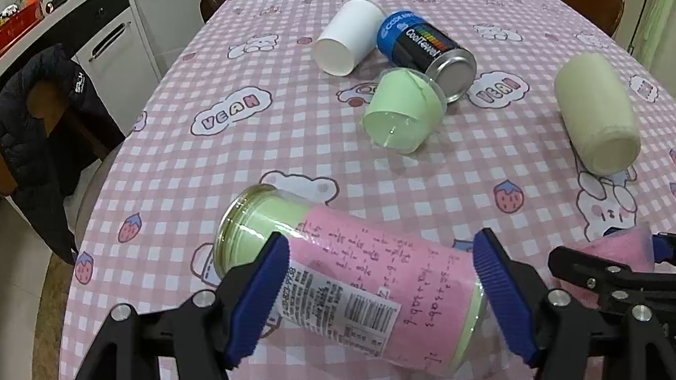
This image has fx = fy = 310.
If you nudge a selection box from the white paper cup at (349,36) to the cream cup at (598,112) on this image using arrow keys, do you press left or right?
right

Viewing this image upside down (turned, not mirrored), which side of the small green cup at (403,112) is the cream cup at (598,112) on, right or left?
left

